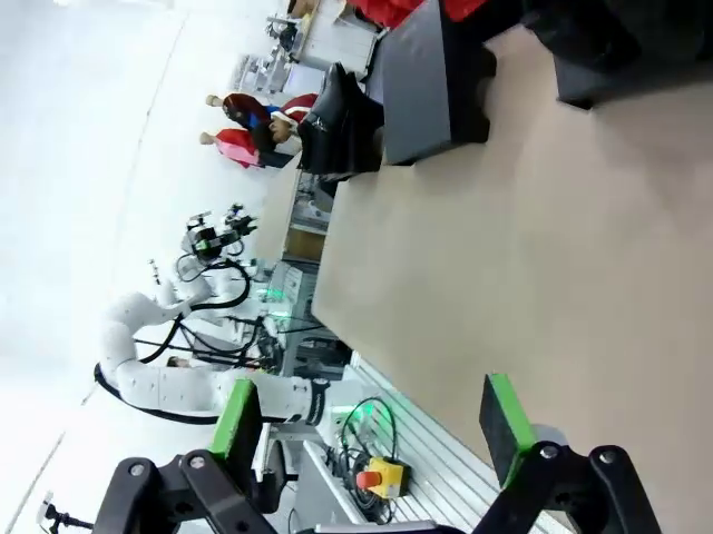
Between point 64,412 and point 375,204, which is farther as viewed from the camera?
point 64,412

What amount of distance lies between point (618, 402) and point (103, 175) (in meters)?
5.234

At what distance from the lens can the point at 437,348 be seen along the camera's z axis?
0.559 meters

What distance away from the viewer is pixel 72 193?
3.975m

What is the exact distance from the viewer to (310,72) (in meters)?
4.220

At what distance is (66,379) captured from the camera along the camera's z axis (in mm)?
4058

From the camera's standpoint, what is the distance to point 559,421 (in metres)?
0.333

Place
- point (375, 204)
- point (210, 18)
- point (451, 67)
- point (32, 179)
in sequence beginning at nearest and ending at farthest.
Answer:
point (451, 67) → point (375, 204) → point (32, 179) → point (210, 18)

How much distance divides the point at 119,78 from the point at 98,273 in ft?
8.055

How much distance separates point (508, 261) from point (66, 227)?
5.140m

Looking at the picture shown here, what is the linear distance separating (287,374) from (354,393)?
3.551 feet

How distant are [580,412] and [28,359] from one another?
18.712 ft

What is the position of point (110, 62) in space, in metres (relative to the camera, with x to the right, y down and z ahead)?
(-3.120, -2.694, 3.931)

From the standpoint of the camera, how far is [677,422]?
22.0cm

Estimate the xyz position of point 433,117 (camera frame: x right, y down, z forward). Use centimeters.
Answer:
(11.0, -22.7, 54.3)

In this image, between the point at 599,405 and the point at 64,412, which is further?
the point at 64,412

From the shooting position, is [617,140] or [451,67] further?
[451,67]

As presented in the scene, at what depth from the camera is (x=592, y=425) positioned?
0.297 meters

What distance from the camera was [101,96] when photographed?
13.002ft

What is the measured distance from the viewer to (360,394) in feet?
3.450

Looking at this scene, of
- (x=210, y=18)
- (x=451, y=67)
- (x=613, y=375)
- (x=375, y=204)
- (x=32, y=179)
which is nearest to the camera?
(x=613, y=375)

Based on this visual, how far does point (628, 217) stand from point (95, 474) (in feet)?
13.983

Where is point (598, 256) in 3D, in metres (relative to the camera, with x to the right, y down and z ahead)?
(0.225, -0.018, 0.331)
